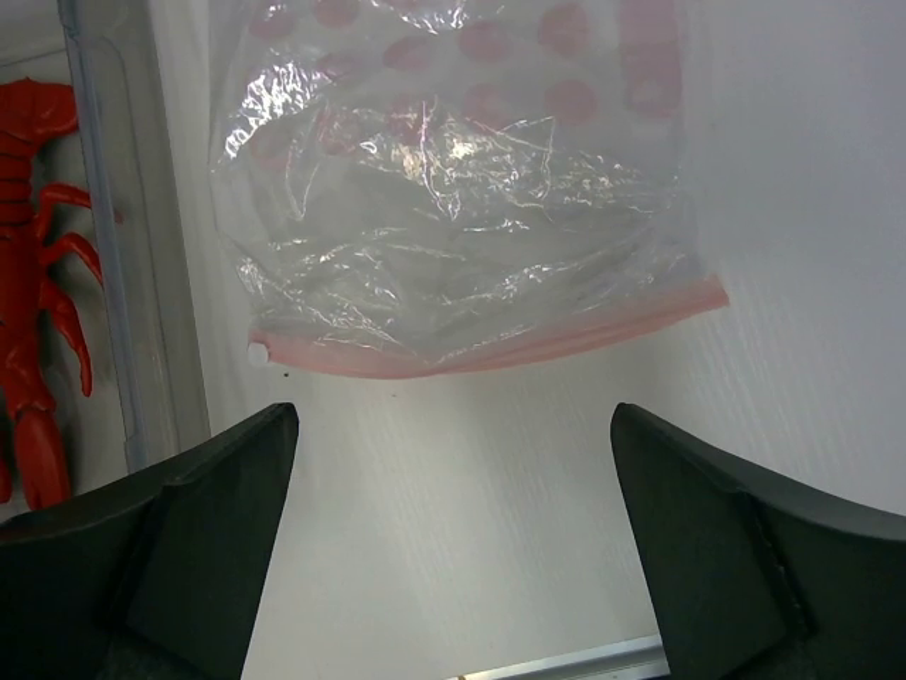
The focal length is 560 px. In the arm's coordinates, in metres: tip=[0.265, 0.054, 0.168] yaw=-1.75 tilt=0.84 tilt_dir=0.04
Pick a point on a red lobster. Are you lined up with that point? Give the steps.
Red lobster: pixel (36, 109)
Spot straight below the gripper: (526, 366)
Gap right in the picture ≈ -0.297 m
Gap up in the picture ≈ 0.158 m
Picture right, in the arm's axes = (cos(yaw), sin(yaw)) = (cos(-1.75), sin(-1.75)) = (-0.178, -0.984)
Picture up, in the arm's axes = (-sin(yaw), cos(yaw)) = (0.984, -0.178)
Move = gap right * picture right + gap up * picture up = -0.297 * (-0.178, -0.984) + 0.158 * (0.984, -0.178) = (0.208, 0.264) m
New position = tip + move = (0.265, 0.054) + (0.208, 0.264) = (0.473, 0.318) m
Distance to move = sqrt(0.208^2 + 0.264^2) = 0.336 m
Lined up (within 0.02 m)? 0.336 >= 0.02, so no
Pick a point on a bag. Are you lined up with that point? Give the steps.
Bag: pixel (445, 176)
Spot straight below the gripper: (526, 366)
Gap right in the picture ≈ -0.043 m
Gap up in the picture ≈ 0.104 m
Picture right, in the arm's axes = (cos(yaw), sin(yaw)) = (cos(-1.75), sin(-1.75)) = (-0.178, -0.984)
Picture up, in the arm's axes = (-sin(yaw), cos(yaw)) = (0.984, -0.178)
Move = gap right * picture right + gap up * picture up = -0.043 * (-0.178, -0.984) + 0.104 * (0.984, -0.178) = (0.110, 0.024) m
New position = tip + move = (0.265, 0.054) + (0.110, 0.024) = (0.375, 0.078) m
Distance to move = sqrt(0.110^2 + 0.024^2) = 0.113 m
Lined up (within 0.02 m)? 0.113 >= 0.02, so no
